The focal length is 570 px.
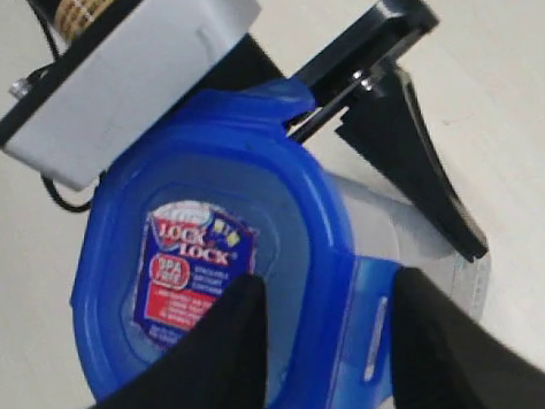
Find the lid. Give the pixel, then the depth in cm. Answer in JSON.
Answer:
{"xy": [306, 194], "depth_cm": 12.3}

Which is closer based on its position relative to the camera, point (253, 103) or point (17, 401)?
point (253, 103)

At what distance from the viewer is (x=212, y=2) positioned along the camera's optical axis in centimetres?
12.4

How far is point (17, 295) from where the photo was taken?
1.140ft

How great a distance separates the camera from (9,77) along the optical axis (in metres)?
0.384

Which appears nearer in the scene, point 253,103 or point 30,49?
point 253,103

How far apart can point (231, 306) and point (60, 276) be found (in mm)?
271

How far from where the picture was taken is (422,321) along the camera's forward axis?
91 mm

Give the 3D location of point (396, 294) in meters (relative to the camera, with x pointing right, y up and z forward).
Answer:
(0.023, -0.017, 0.105)

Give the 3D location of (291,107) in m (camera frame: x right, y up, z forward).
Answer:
(0.005, 0.024, 0.136)

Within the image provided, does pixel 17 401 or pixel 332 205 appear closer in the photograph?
pixel 332 205

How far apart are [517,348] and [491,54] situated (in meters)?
0.156

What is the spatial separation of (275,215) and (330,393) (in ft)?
0.129

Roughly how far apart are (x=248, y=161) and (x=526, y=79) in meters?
0.229

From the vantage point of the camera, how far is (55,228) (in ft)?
1.152

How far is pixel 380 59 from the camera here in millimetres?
154

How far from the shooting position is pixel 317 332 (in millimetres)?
120

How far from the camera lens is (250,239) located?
0.432 ft
